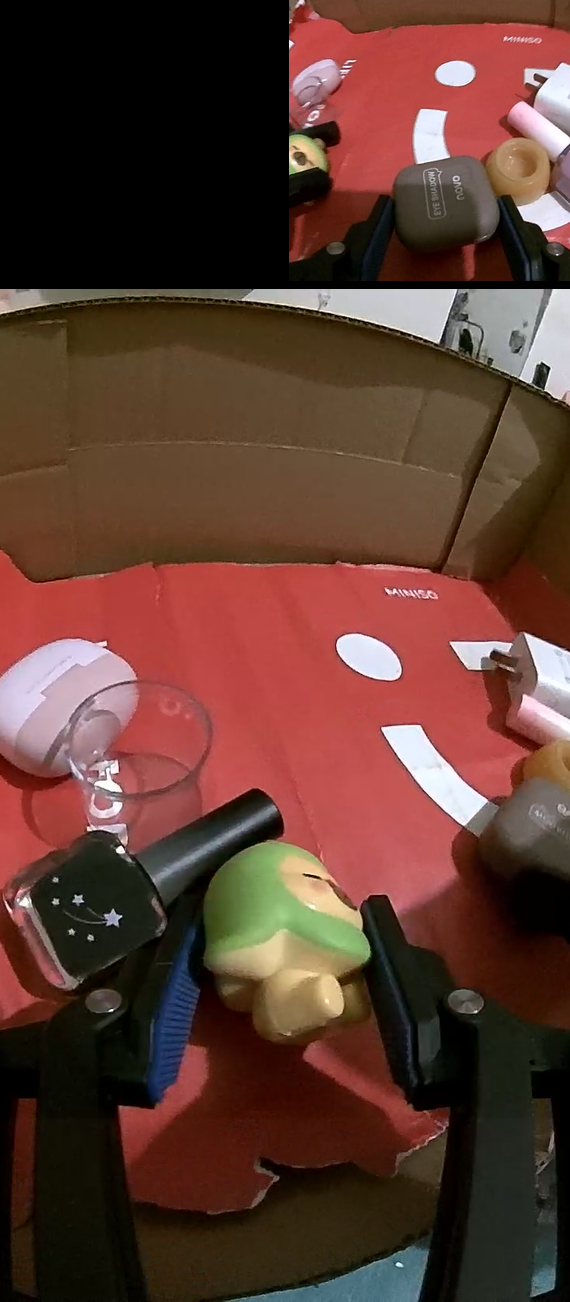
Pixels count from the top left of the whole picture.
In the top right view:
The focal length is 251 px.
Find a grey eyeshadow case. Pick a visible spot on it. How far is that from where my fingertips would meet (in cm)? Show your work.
Where the fingertips would meet: at (446, 206), depth: about 12.9 cm
Grey eyeshadow case: at (444, 200), depth: about 11.1 cm
Ahead = object depth - fingertip depth = 11.1 - 12.9 = -1.8 cm
Right of the fingertips: about -0.1 cm
Down from the fingertips: about -0.8 cm
Total distance = sqrt(ahead^2 + right^2 + down^2) = sqrt((-1.8)^2 + (-0.1)^2 + (-0.8)^2) = 2.0 cm
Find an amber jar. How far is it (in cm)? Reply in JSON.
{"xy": [518, 174], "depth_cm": 12.6}
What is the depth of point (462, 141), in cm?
16.2
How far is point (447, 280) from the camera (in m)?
0.11
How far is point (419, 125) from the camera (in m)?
0.17
